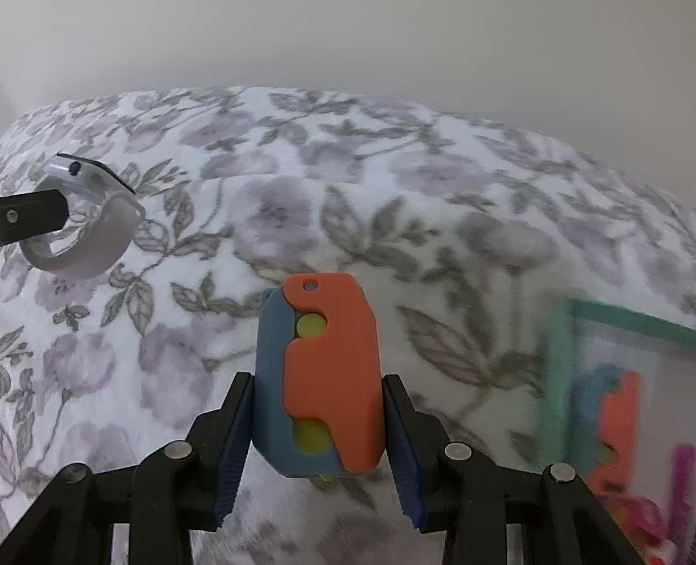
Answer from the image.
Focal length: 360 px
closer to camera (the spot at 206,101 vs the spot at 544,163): The spot at 544,163
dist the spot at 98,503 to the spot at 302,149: 0.28 m
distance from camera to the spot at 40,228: 0.11 m
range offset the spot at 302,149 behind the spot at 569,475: 0.22 m
